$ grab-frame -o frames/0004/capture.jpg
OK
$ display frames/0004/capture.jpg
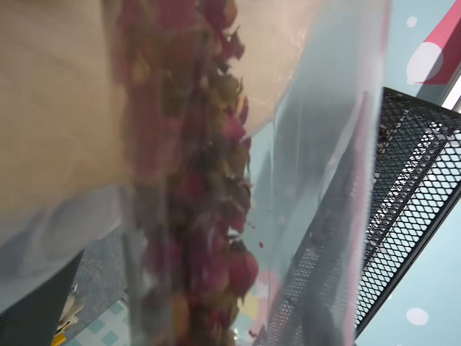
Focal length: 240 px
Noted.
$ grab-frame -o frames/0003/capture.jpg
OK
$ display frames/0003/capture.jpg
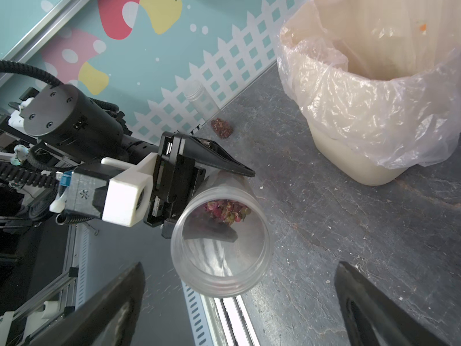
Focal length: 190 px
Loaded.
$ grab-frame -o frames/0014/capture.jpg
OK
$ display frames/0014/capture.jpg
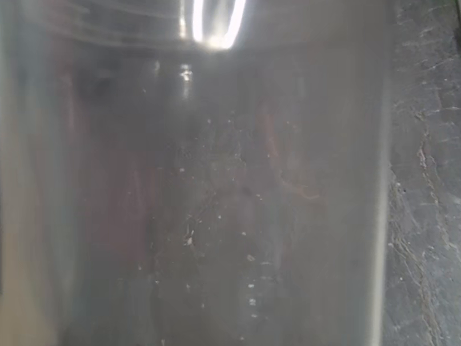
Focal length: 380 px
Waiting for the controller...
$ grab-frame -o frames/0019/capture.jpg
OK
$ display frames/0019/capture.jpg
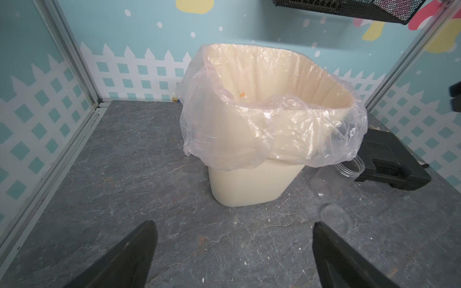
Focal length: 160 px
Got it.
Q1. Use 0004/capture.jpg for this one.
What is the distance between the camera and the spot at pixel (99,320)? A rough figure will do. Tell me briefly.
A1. Close to 0.64 meters.

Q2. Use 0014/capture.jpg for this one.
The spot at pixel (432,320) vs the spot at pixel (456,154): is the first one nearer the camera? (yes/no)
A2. yes

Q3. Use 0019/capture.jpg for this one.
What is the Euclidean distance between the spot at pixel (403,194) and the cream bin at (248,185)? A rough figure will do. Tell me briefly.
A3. About 0.50 meters apart.

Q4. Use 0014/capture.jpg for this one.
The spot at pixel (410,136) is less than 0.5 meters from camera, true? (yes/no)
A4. yes

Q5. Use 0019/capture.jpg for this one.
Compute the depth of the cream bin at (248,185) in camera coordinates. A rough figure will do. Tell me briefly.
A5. Depth: 0.29 meters.

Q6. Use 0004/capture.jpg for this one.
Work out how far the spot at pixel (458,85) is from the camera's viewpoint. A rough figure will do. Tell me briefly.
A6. Depth: 0.27 meters.

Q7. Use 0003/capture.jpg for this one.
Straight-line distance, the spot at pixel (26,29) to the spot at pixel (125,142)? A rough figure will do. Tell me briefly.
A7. 0.48 meters

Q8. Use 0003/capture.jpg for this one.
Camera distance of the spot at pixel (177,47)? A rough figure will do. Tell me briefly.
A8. The depth is 0.59 meters.

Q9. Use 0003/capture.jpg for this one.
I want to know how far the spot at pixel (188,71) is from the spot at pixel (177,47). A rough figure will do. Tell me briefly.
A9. It comes to 0.07 meters.

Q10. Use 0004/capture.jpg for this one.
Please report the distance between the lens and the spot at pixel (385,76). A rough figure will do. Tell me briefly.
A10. Its depth is about 0.33 meters.

